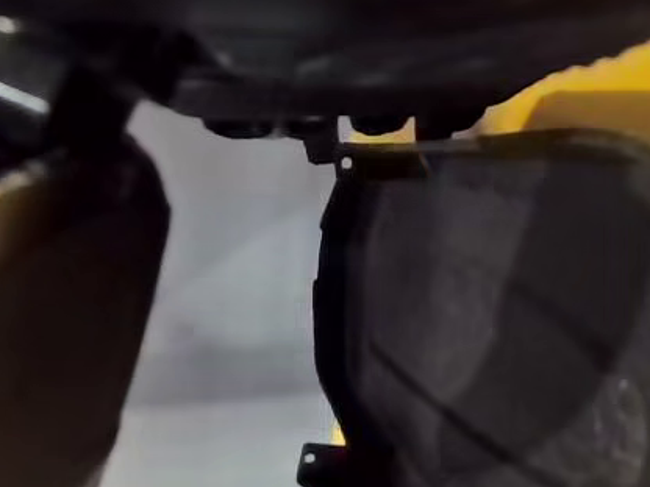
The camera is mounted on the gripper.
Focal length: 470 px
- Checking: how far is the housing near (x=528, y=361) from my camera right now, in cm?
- 14.1 centimeters or so.
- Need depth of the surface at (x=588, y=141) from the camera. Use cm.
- 11.4 centimeters.
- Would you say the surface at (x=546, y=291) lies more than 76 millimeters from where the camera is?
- yep
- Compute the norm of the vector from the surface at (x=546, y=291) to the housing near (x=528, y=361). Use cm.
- Approximately 2.2 centimeters.
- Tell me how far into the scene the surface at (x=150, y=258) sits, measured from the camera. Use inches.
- The camera is 2.7 inches from the surface at (x=150, y=258).
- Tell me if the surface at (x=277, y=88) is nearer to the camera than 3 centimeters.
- nope
